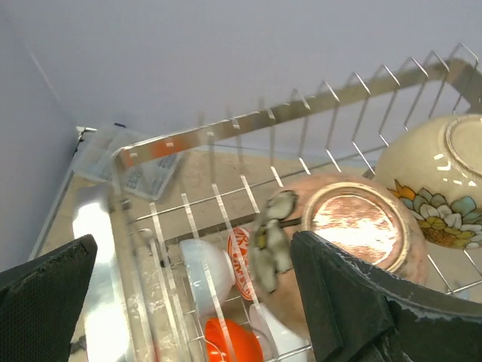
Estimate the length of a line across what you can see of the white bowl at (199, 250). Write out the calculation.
Real size ~ 7.2 cm
Edge pixels: (188, 280), (232, 268)
Size in pixels = sqrt((232 - 188)**2 + (280 - 268)**2) = 46 px
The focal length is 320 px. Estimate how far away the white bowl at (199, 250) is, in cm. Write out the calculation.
Distance from the camera = focal length * real size / size in pixels = 320 * 7.2 / 46 = 50.1 cm
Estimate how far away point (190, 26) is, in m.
0.51
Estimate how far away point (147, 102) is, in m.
0.67
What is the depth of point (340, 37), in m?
0.49
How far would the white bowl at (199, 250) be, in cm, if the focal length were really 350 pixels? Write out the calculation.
Distance from the camera = focal length * real size / size in pixels = 350 * 7.2 / 46 = 54.8 cm
